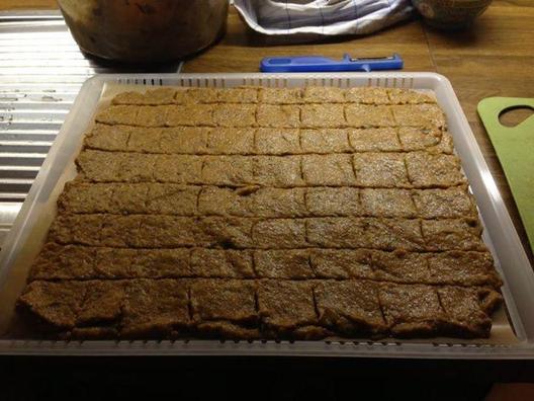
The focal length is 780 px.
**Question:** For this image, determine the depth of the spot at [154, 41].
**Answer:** 0.807 metres

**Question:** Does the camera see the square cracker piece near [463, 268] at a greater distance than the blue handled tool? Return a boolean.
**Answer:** false

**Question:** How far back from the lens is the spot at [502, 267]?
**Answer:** 0.653 metres

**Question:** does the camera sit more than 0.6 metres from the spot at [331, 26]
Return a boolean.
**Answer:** true

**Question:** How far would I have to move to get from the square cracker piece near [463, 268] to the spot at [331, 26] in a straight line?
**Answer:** 0.362 metres

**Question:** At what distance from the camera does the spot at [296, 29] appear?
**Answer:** 0.883 metres

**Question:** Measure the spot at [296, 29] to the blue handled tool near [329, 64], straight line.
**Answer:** 0.082 metres

